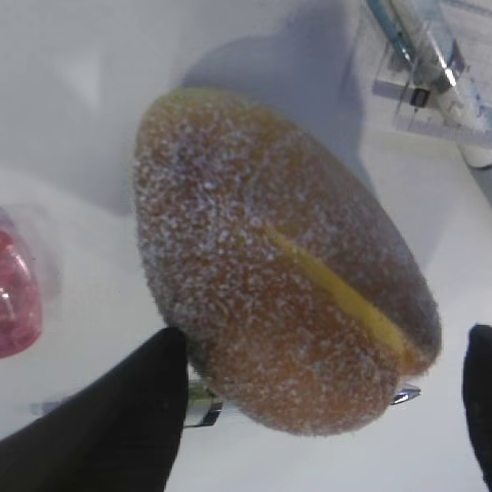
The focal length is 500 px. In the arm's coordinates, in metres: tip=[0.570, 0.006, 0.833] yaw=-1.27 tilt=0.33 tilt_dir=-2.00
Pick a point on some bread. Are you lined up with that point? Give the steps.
Bread: pixel (281, 298)
Going straight down, the gripper lands at: (327, 362)
Offset right in the picture ≈ -0.010 m
Offset up in the picture ≈ 0.024 m
Picture right, in the arm's axes = (cos(yaw), sin(yaw)) = (cos(-1.27), sin(-1.27)) = (0.296, -0.955)
Picture up, in the arm's axes = (-sin(yaw), cos(yaw)) = (0.955, 0.296)
Move = offset right × picture right + offset up × picture up = -0.010 × (0.296, -0.955) + 0.024 × (0.955, 0.296) = (0.020, 0.017) m
Target = tip + move = (0.570, 0.006) + (0.020, 0.017) = (0.590, 0.023) m
Distance to move = √(0.020² + 0.017²) = 0.026 m
Lined up (within 0.02 m)? 0.026 ≥ 0.02, so no
